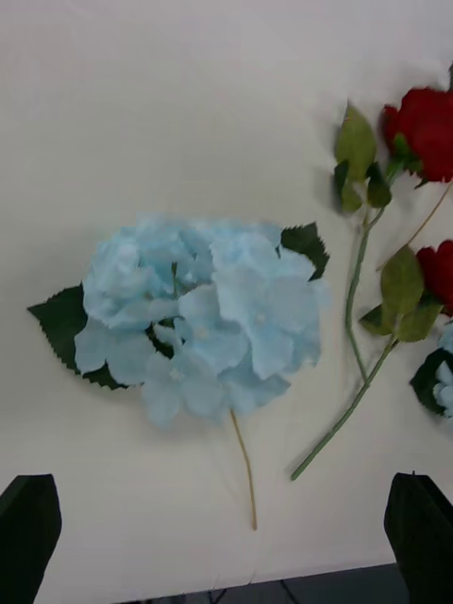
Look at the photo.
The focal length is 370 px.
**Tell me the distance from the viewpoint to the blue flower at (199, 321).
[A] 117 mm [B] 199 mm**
B

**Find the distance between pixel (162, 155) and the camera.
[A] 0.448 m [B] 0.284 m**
B

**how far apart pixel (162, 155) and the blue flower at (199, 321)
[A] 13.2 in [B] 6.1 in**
B

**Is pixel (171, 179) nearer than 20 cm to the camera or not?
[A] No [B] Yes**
A

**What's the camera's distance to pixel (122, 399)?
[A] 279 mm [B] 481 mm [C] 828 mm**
A

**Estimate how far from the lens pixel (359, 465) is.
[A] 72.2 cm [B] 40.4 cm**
B

